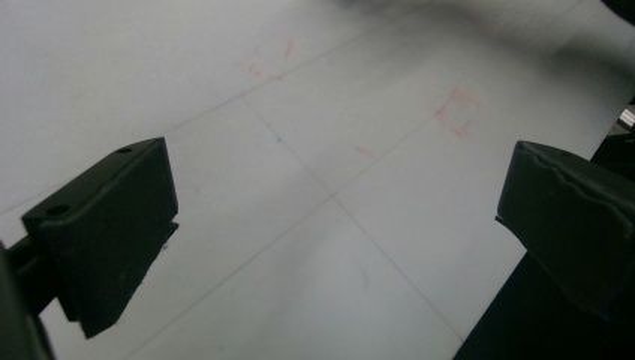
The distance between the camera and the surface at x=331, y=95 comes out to 23.7 centimeters.
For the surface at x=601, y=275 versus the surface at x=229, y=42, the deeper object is the surface at x=229, y=42.
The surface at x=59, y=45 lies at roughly 20.7 centimeters from the camera.
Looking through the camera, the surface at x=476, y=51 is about 30.0 centimeters away.
